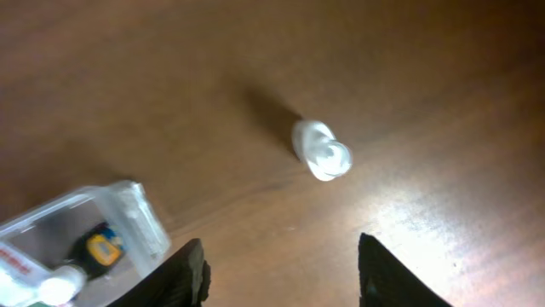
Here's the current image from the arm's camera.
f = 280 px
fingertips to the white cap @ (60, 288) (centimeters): 27.2
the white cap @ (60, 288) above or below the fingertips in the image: below
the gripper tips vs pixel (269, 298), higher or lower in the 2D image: higher
